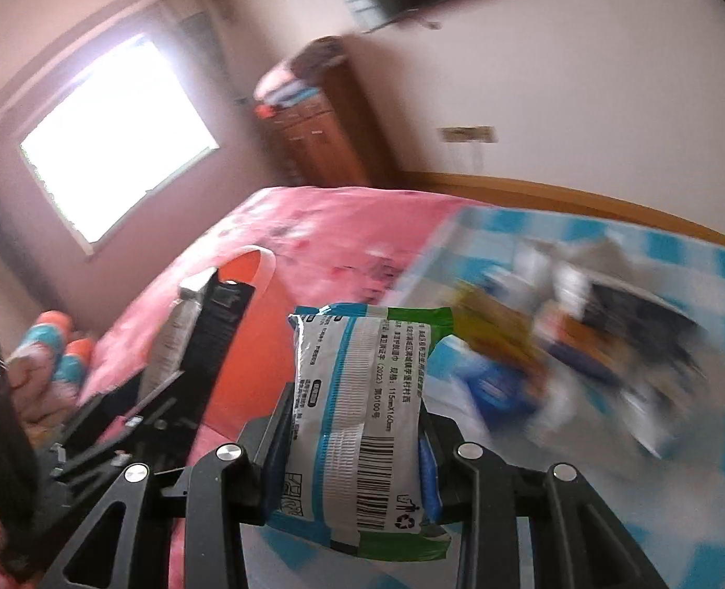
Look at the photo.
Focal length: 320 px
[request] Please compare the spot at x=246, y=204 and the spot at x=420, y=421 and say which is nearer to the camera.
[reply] The spot at x=420, y=421.
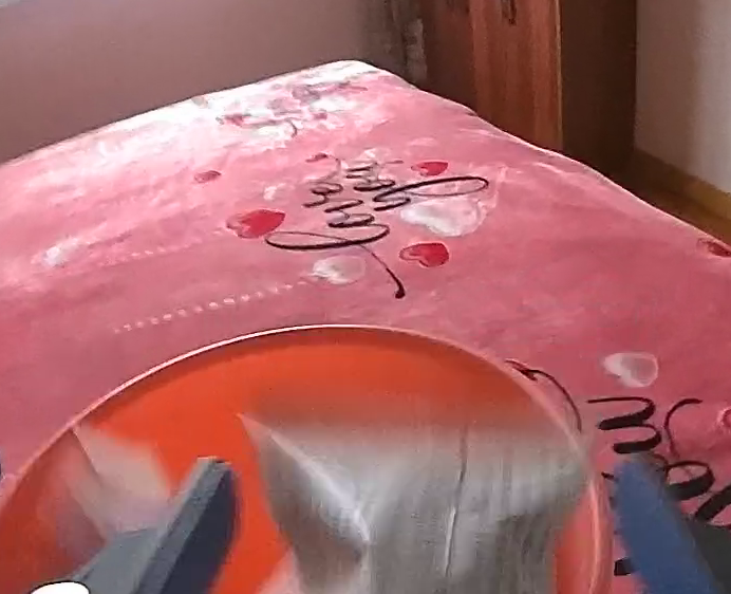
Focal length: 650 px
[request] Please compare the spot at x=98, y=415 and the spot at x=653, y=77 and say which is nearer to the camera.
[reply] The spot at x=98, y=415.
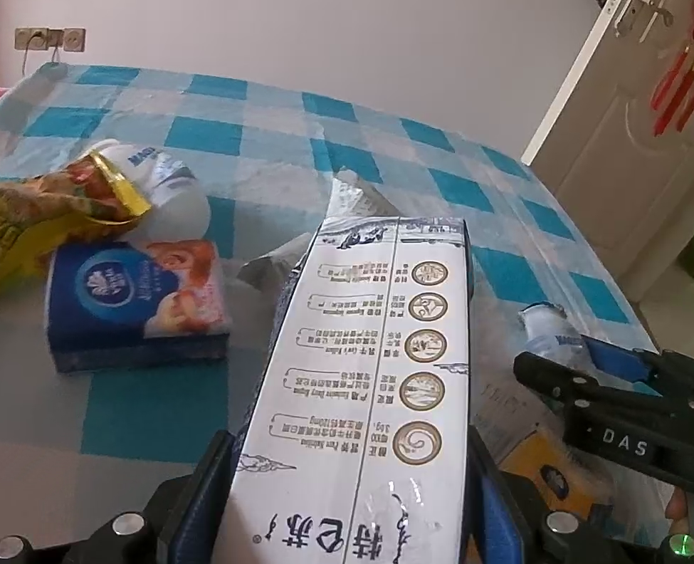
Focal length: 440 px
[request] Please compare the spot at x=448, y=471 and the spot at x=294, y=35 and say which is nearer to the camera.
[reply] The spot at x=448, y=471.
